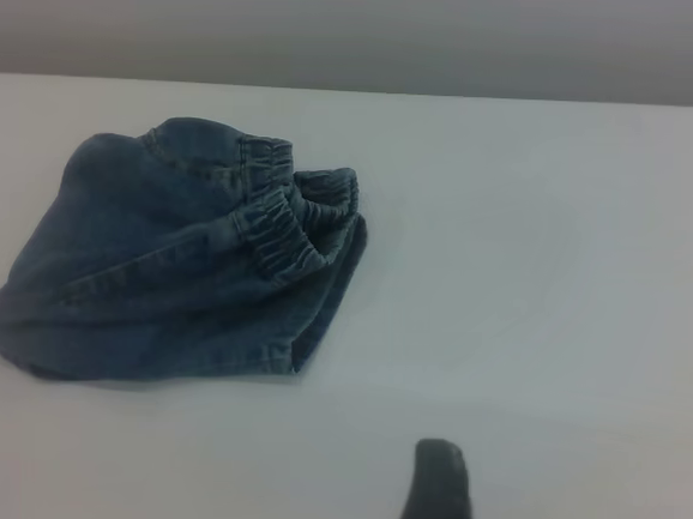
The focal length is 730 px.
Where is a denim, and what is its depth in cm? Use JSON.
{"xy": [181, 257], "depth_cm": 54.9}
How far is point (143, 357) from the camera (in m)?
0.542
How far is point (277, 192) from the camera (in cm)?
57.2
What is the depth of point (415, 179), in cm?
68.4
